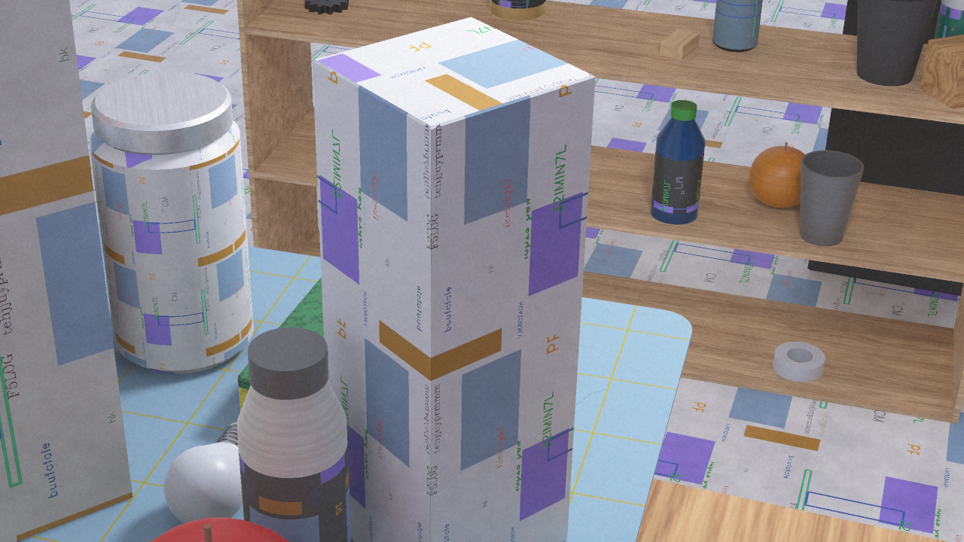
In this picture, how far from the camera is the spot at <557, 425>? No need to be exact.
61cm
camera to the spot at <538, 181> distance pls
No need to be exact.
54cm
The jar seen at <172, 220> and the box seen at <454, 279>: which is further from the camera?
the jar
